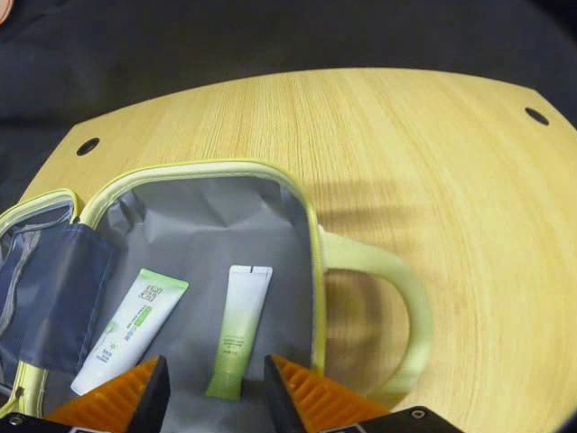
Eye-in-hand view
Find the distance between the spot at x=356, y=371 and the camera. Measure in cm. 19.0 cm
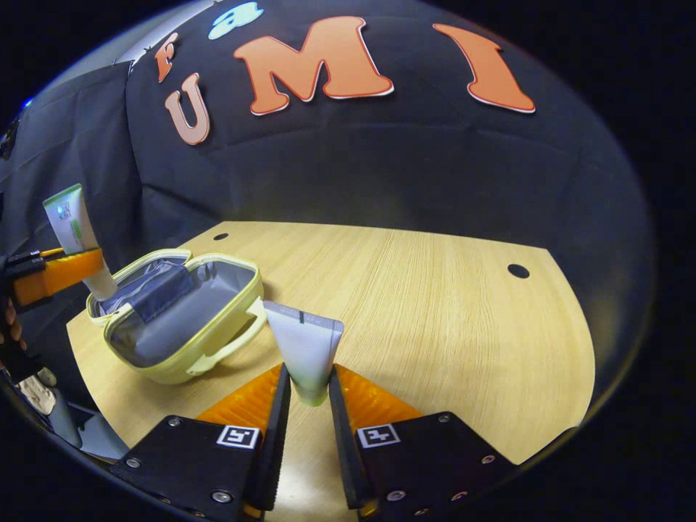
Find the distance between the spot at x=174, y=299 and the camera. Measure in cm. 34.6 cm
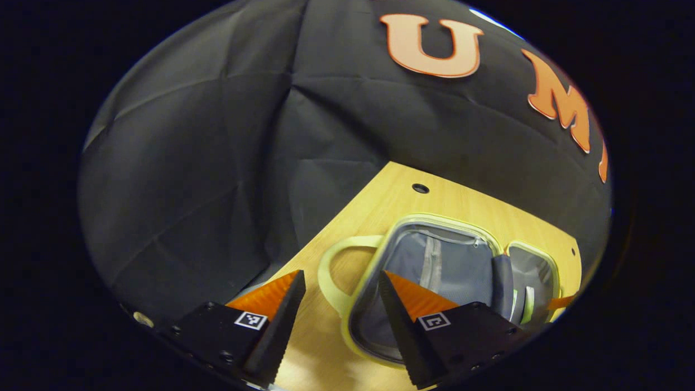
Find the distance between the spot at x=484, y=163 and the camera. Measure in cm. 46.3 cm
